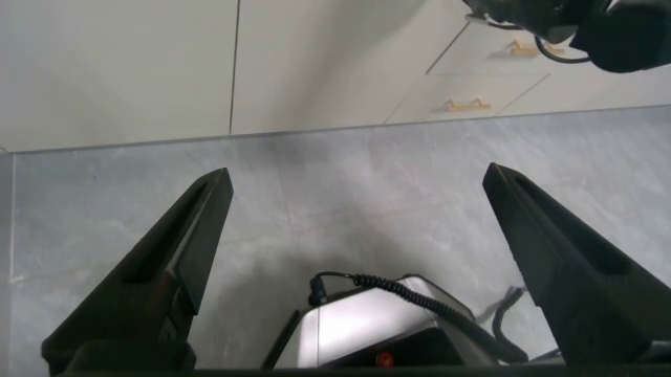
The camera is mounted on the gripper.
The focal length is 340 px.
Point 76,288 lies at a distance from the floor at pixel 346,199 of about 64cm.
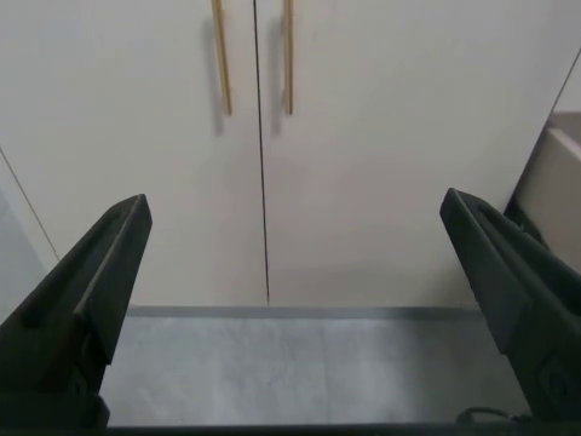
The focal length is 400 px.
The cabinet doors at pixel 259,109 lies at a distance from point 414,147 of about 23cm.
